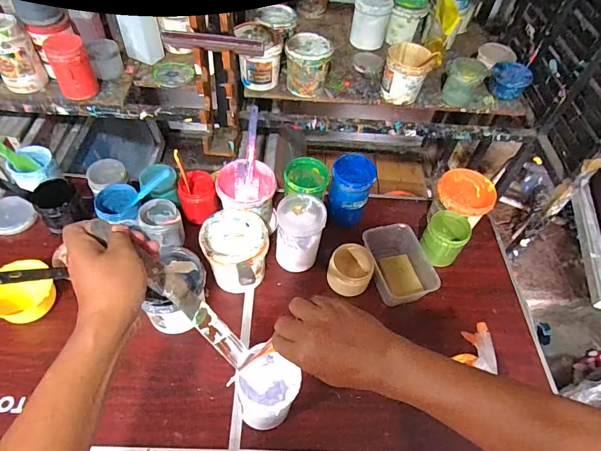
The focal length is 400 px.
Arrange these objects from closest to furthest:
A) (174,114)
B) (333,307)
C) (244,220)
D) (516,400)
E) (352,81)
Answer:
1. (516,400)
2. (333,307)
3. (244,220)
4. (174,114)
5. (352,81)

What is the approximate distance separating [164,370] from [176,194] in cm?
36.7

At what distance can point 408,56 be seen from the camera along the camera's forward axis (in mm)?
1103

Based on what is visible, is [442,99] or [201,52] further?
[442,99]

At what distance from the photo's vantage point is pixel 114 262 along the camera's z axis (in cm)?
35.2

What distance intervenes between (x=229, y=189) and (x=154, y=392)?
42.4 cm

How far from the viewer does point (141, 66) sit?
3.733 feet

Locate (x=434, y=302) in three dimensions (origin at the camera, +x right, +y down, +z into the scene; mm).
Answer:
(286, 163, 846)

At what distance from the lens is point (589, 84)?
959mm

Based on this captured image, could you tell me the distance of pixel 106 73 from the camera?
3.486 feet

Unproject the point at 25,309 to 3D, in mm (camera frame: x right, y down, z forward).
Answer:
(-506, 155, 728)

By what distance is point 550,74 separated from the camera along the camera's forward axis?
3.693 ft

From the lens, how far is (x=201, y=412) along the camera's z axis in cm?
68.0

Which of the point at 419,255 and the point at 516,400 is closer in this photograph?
the point at 516,400

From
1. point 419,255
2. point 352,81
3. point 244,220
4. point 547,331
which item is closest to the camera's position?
point 244,220

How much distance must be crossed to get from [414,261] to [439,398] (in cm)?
54.7

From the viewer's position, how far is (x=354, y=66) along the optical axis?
3.986 feet

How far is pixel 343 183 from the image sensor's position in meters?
0.86

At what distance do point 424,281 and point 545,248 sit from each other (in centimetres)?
112.2

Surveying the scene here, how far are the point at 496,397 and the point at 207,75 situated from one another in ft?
2.81

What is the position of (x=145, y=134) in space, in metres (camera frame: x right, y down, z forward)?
(-0.657, -0.385, 1.683)

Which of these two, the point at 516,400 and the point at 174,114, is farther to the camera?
the point at 174,114

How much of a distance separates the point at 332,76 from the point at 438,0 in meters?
0.37
